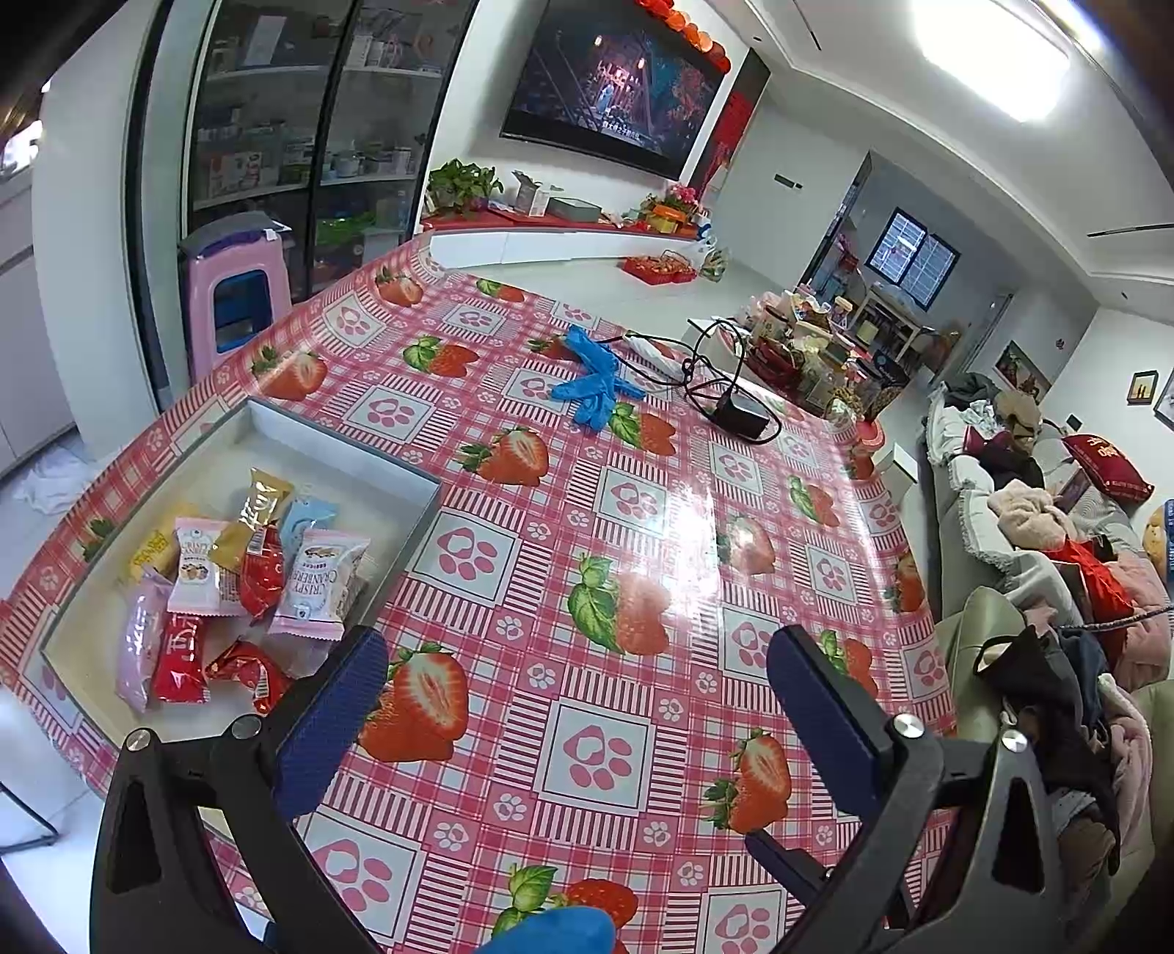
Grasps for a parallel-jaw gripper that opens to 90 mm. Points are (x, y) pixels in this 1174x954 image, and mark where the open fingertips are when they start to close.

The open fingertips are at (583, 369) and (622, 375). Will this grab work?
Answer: Yes

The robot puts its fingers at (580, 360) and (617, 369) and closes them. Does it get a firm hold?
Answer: Yes

